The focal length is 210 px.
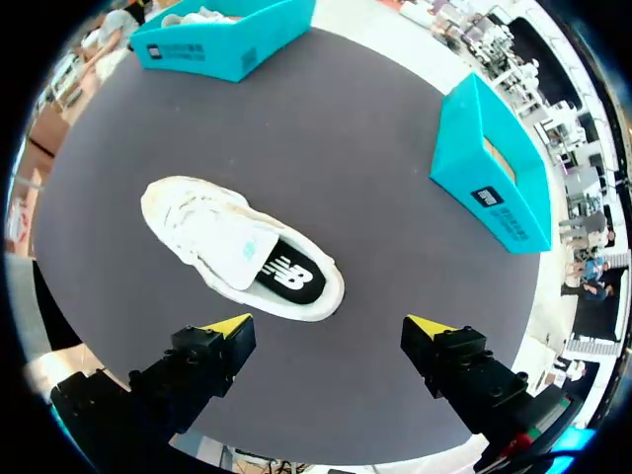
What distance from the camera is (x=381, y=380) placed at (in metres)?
0.298

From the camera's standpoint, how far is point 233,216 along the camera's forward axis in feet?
0.576

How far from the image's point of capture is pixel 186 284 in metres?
0.242

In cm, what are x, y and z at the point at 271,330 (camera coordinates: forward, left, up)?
(26.6, 8.2, -12.3)

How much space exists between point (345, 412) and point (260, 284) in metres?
0.290

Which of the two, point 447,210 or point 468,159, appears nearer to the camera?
point 468,159

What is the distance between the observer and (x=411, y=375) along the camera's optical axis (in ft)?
1.028

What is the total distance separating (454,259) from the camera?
0.354 metres

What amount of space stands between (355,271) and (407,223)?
12.1 centimetres

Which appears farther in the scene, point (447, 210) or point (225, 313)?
point (447, 210)

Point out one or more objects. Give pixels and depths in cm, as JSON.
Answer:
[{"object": "tongue", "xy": [242, 248], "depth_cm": 17.4}, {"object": "box", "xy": [494, 168], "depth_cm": 23.7}]

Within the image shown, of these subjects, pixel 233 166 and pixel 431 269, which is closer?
pixel 233 166

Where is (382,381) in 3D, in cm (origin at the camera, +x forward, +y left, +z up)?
(29.9, -9.3, -24.4)

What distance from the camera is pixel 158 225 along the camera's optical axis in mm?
162

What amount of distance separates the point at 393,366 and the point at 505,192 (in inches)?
14.47

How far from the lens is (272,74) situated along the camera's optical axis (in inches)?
11.64

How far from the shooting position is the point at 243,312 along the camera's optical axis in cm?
25.9

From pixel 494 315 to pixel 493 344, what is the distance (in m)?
0.091
